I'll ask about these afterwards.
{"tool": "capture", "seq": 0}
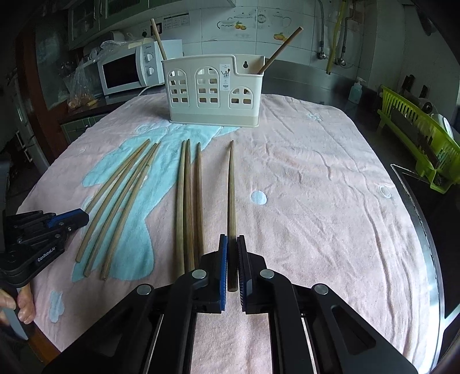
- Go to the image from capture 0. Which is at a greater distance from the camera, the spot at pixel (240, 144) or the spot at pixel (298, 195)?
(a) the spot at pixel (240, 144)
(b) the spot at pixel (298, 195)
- (a)
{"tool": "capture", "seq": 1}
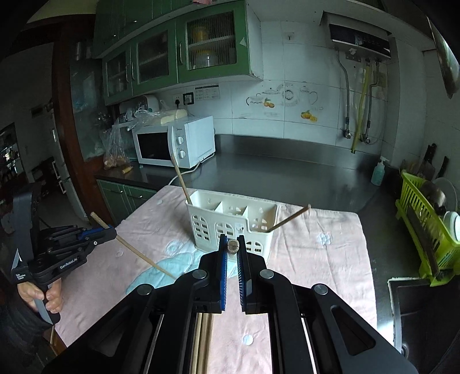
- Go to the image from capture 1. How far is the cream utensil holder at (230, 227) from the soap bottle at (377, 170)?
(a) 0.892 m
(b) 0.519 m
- (a)
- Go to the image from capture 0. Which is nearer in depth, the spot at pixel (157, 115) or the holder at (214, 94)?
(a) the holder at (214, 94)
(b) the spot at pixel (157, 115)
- (a)
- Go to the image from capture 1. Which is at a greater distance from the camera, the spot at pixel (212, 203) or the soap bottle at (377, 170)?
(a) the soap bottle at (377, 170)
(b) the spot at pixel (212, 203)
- (a)
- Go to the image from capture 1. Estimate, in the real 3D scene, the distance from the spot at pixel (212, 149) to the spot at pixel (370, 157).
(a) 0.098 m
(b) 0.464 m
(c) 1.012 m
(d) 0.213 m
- (c)
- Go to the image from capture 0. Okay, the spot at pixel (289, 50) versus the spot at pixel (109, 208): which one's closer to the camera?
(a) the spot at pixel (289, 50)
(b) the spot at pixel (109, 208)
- (b)
